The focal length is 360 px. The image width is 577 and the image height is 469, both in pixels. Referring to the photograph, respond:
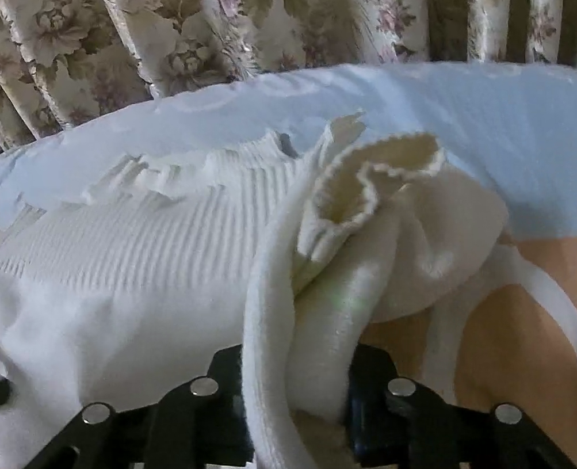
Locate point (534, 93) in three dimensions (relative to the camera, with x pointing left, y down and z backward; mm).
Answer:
(-230, -133, -255)

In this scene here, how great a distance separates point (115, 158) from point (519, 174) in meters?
0.372

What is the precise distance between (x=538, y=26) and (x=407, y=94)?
0.297 meters

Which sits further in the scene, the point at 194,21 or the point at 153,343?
the point at 194,21

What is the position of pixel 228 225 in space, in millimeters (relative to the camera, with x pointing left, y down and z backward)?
(36, -6, -210)

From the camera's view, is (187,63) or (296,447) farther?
(187,63)

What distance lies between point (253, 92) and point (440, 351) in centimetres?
30.7

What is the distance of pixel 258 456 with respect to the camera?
63 mm

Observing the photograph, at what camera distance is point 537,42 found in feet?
1.162

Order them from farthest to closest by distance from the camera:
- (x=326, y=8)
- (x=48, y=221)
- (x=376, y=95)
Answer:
(x=326, y=8) > (x=376, y=95) > (x=48, y=221)

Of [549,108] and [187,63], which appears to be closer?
[549,108]

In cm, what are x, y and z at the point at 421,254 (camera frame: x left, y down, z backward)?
(-4.1, 0.6, -10.5)

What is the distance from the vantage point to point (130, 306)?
0.195 metres

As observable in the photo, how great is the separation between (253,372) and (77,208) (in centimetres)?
25.3

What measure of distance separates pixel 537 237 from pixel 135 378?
0.239 metres

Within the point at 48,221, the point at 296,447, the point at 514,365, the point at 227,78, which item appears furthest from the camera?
the point at 227,78

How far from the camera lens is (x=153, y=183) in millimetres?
279

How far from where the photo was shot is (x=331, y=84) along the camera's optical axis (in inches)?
12.73

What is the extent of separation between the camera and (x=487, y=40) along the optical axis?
379 mm

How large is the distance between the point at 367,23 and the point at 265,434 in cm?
52.6

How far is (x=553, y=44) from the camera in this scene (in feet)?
1.122

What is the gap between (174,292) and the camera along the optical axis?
0.626 feet

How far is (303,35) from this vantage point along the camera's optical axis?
49.7cm
